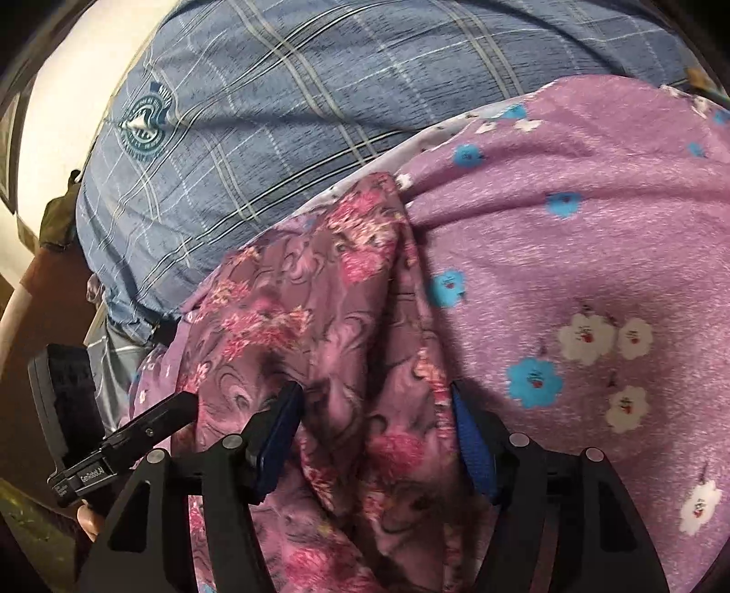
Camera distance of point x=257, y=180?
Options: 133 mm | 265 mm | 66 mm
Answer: 265 mm
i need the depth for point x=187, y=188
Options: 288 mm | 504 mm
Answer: 288 mm
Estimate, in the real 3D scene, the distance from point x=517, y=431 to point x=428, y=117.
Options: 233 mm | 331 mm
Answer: 233 mm
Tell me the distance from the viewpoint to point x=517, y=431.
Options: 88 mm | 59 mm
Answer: 88 mm
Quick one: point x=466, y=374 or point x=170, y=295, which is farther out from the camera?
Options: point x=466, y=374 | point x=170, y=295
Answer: point x=170, y=295
